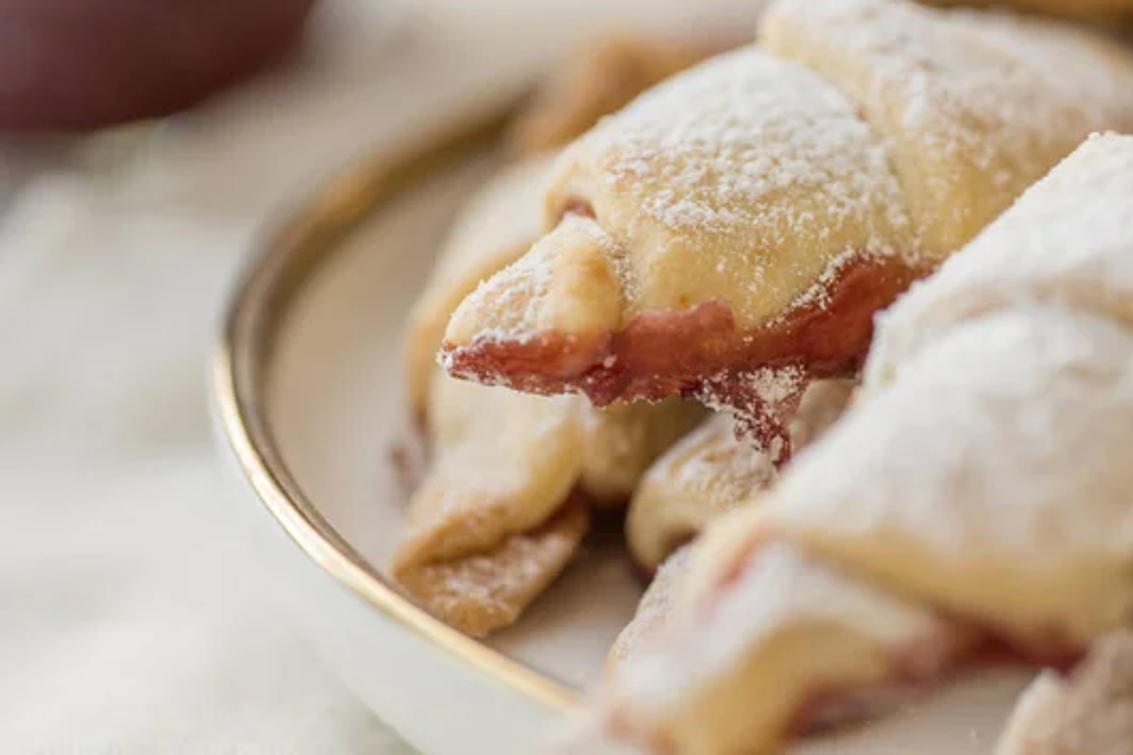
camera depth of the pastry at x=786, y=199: 23.1 cm.
